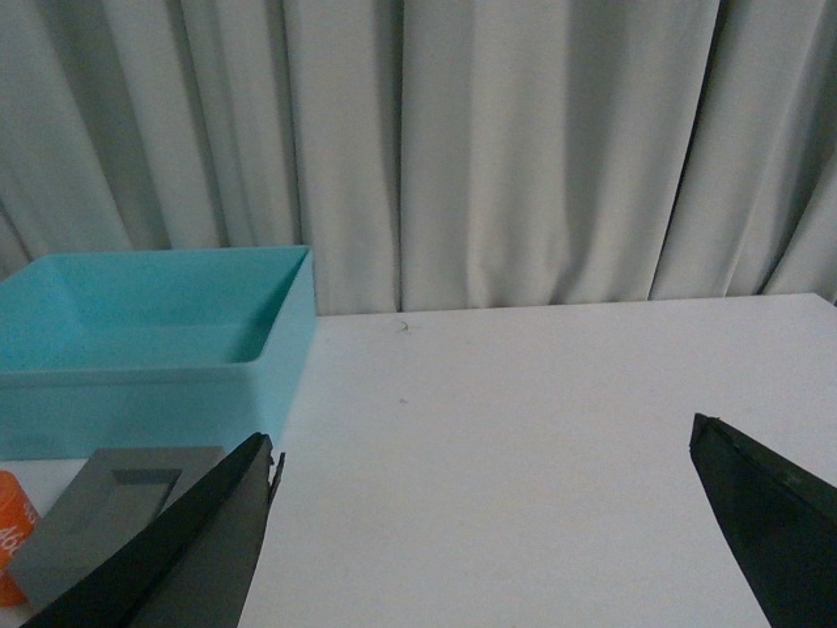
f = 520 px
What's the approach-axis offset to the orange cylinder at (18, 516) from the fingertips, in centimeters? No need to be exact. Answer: Estimated 15 cm.
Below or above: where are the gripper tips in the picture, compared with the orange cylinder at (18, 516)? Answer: The gripper tips appear above the orange cylinder at (18, 516) in the picture.
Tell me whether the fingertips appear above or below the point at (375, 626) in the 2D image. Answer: The fingertips appear above the point at (375, 626) in the 2D image.
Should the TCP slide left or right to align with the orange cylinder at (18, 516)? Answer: Hmm, left.
